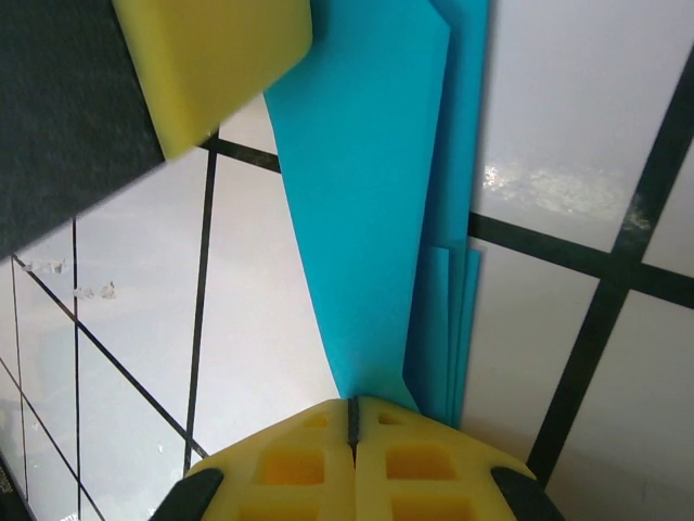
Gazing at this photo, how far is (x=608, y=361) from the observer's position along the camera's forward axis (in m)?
0.063

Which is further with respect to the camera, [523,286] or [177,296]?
[177,296]

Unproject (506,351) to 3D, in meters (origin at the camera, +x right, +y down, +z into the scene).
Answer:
(0.027, 0.015, 0.073)

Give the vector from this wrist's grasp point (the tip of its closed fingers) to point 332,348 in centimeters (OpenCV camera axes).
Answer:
(-0.5, -1.6, 0.1)

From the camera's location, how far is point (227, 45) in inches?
2.58

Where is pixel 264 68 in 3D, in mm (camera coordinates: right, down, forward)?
(-14, -34, 73)

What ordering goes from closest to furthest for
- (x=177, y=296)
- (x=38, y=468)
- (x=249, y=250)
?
(x=249, y=250)
(x=177, y=296)
(x=38, y=468)

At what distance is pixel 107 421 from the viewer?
0.196m

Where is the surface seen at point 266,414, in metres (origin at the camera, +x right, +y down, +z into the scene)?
(-0.022, 0.041, 0.118)

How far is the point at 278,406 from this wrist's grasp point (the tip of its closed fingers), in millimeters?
30

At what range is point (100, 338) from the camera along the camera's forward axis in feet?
0.617

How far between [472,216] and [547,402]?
3.3 centimetres

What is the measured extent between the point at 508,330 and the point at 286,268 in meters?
0.054

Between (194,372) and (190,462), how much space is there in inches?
1.44

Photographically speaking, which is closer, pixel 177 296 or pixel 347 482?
pixel 347 482

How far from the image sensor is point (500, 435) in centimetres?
7.5

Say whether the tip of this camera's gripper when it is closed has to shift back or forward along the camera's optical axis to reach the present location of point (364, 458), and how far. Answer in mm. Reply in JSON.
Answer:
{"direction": "back", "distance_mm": 27}

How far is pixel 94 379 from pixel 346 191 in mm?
177

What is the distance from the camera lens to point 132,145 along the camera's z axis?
6.3 cm

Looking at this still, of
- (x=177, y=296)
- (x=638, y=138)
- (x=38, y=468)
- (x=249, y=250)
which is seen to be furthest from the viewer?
(x=38, y=468)

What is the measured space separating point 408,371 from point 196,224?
0.079 m

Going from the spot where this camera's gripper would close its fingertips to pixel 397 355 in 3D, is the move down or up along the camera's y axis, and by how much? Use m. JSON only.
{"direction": "up", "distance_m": 0.017}

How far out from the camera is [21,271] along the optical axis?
0.829ft

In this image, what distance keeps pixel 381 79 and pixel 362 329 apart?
0.048 meters

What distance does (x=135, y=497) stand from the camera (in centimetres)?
18.7

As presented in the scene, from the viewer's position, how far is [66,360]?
0.222 meters

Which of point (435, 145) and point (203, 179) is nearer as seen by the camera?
point (435, 145)
